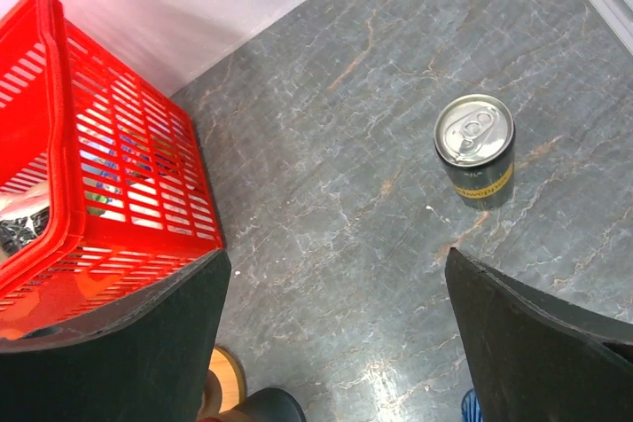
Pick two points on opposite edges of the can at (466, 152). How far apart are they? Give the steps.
Actual size: about 5.2 cm
Opposite edges: (437, 152), (513, 152)
Apparent size = 513 - 437 = 76 px
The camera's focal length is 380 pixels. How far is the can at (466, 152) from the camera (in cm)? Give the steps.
Depth = focal length * actual size / apparent size = 380 * 5.2 / 76 = 26.0 cm
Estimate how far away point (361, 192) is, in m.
0.462
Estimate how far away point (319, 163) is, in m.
0.497
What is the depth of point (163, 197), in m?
0.448
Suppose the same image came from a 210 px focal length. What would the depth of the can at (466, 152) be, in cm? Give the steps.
Depth = focal length * actual size / apparent size = 210 * 5.2 / 76 = 14.4 cm
